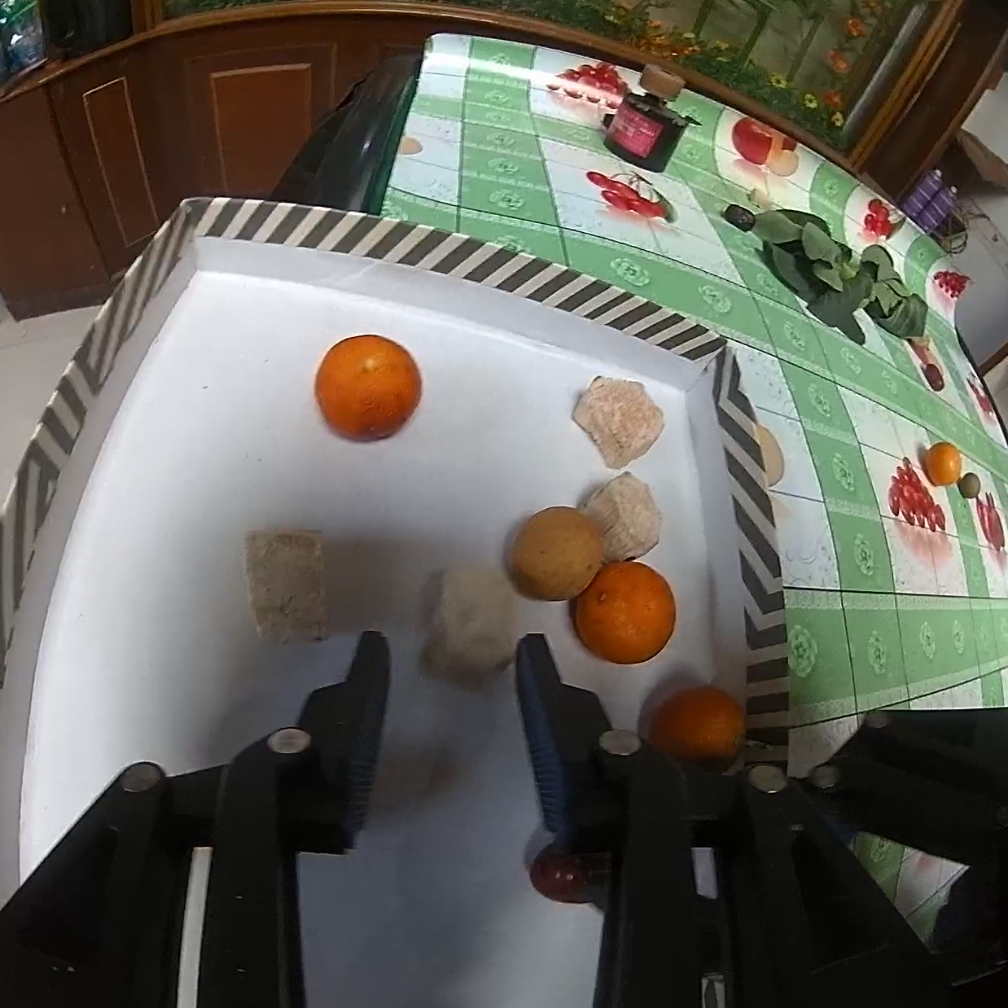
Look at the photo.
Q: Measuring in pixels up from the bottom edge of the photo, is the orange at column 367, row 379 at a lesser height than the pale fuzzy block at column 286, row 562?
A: No.
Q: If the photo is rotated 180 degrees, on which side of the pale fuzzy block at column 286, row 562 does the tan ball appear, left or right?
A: Left.
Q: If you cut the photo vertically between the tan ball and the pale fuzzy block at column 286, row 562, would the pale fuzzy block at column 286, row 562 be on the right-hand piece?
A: No.
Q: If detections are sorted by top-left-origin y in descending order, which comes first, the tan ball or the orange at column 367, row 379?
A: The tan ball.
